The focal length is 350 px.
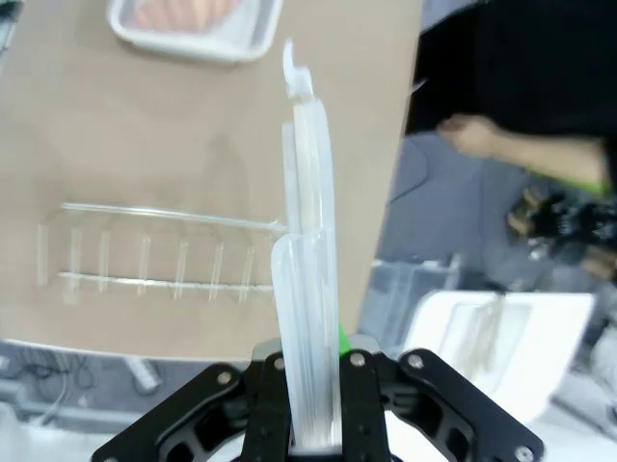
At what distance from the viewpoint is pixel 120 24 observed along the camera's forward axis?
1.045ft

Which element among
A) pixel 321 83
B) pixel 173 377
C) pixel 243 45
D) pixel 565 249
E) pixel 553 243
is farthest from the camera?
pixel 565 249

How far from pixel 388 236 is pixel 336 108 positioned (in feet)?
4.281

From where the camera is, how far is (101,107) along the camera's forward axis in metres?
0.350

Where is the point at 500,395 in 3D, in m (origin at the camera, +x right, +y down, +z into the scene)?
(0.617, 0.502, 0.928)

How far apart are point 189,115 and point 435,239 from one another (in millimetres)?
1680

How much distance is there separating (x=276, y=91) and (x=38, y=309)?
1.428 ft

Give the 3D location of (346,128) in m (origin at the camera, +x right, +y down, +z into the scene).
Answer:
(0.055, -0.159, 0.486)

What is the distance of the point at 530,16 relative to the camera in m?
0.429

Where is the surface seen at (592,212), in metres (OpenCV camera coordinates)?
(2.038, -0.189, 1.922)

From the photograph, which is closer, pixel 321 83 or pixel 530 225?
pixel 321 83

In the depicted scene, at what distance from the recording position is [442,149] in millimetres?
1719

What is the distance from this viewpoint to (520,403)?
1036 millimetres

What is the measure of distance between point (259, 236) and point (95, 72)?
0.307 meters

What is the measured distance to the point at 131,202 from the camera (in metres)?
0.393

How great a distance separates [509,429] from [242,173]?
1.376 ft

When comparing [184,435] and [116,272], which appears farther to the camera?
[116,272]

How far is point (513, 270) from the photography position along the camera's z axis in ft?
7.469

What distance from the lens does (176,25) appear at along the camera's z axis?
1.095ft

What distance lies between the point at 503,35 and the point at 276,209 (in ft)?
1.739

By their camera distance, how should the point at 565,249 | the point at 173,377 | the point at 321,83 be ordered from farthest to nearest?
the point at 565,249
the point at 173,377
the point at 321,83

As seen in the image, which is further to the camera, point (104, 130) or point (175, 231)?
point (175, 231)

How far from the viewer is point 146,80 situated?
0.364 meters
